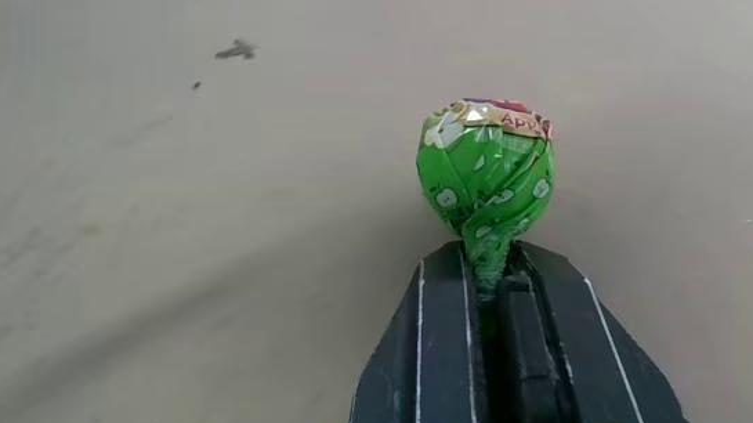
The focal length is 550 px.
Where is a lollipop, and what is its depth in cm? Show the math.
Pixel: (487, 181)
Edge pixels: (454, 102), (528, 228)
Apparent size = √((528 - 454)² + (228 - 102)²) = 146 px
Physical size ≈ 2.4 cm
Distance = focal length × physical size / apparent size = 550 × 2.4 / 146 = 9.0 cm
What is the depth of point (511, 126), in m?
0.09
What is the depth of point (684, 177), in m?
0.11
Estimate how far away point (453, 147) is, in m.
0.09
